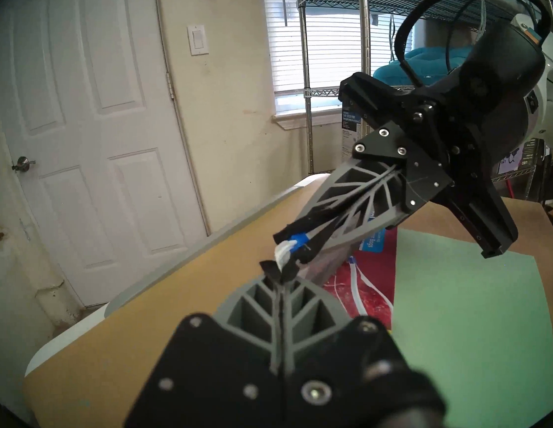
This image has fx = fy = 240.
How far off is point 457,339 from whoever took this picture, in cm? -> 17.4 cm
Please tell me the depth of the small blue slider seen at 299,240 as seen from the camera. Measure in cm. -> 13.3 cm
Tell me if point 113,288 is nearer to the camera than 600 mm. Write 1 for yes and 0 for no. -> 0
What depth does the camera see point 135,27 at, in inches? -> 31.2 in
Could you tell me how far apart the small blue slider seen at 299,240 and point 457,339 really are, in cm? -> 17.0 cm
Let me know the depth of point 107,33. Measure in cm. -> 77.1 cm
